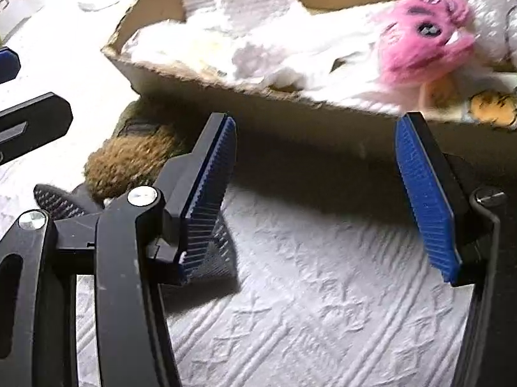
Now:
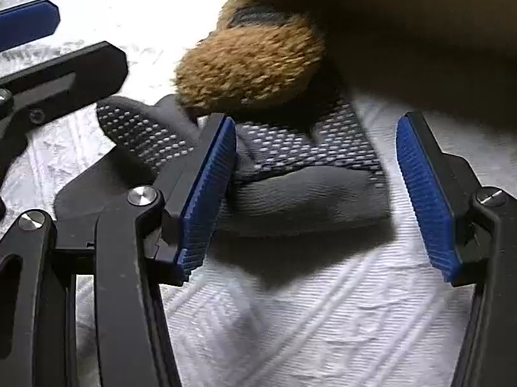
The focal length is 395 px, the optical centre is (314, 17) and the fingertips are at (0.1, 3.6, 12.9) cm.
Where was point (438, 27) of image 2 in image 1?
[273, 134]
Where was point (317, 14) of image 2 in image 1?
[178, 125]
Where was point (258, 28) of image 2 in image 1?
[135, 138]
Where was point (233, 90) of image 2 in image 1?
[119, 183]
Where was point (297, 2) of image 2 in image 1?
[166, 115]
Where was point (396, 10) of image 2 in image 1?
[238, 122]
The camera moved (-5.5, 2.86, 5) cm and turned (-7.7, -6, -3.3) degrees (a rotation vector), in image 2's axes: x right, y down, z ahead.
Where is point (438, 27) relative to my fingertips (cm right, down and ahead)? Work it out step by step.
Match in image 1: (273, 134)
Lens distortion: small
Without the rotation = (273, 134) rotated by (7.7, 6, 3.3) degrees = (310, 76)
Shift in x = 310 - 438 = -128 px
Pixels from centre = 310 - 314 = -4 px
Depth = (focal length · move right - pixels from centre · move ahead) / shift = (395 · (-5.5) - (-4) · 5) / (-128) = (-2172.5 - (-20)) / (-128) = -2152.5 / (-128) = 16.8 cm
Right of the camera = (x - centre x) · depth / focal length = (438 - 314) · 16.8 / 395 = 5.3 cm
Down from the camera = (y - centre y) · depth / focal length = (27 - 17) · 16.8 / 395 = 0.4 cm
Offset = (right, down, depth) - fingertips = (5.3, 0.4, 16.8) - (0.1, 3.6, 12.9) = (5.2, -3.2, 3.9) cm
Between the fingers? no
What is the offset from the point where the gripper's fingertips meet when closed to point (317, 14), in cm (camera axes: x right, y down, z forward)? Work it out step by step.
Match in image 1: (178, 125)
Lens distortion: too large to triangulate
Depth ≈ 16.1 cm
Right of the camera = (x - centre x) · depth / focal length = (317 - 314) · 16.1 / 395 = 0.1 cm
Down from the camera = (y - centre y) · depth / focal length = (14 - 17) · 16.1 / 395 = -0.1 cm
Offset = (right, down, depth) - fingertips = (0.1, -0.1, 16.1) - (0.1, 3.6, 12.9) = (0.0, -3.7, 3.2) cm
Between the fingers? no
